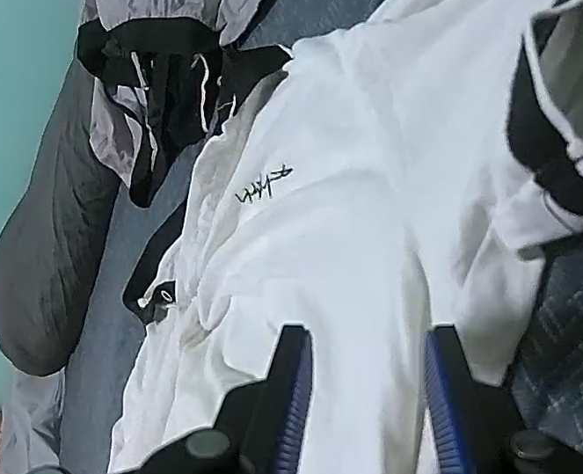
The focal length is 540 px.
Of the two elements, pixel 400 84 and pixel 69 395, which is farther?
pixel 69 395

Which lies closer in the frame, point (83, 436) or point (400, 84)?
point (400, 84)

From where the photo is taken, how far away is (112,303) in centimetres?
87.4

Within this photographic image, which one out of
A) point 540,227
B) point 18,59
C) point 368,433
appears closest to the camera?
point 540,227

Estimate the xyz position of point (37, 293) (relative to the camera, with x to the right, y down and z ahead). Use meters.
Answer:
(-0.589, 0.134, 1.148)

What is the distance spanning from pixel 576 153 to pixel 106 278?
97.8 centimetres

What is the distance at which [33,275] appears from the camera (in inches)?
44.91

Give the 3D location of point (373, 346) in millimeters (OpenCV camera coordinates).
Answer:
(27, 37, 178)

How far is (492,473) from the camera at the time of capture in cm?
7.4

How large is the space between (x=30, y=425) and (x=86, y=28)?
1123 mm

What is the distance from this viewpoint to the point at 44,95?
3.915 feet

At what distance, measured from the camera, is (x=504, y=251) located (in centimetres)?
13.6

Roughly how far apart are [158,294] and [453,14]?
0.389 m

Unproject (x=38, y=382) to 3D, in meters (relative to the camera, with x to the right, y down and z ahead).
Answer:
(-0.736, 0.421, 1.398)

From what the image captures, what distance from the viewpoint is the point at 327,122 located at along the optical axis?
242 millimetres

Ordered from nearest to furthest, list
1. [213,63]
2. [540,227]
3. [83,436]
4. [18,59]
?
[540,227] < [213,63] < [83,436] < [18,59]

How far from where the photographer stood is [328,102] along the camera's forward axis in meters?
0.245

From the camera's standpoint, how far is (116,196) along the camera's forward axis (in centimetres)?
102.5

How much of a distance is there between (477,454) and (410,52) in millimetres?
160

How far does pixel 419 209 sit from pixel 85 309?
1.119m

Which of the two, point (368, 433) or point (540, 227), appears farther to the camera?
point (368, 433)

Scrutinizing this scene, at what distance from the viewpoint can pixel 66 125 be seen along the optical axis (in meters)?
0.980

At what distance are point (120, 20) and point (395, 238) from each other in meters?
0.572
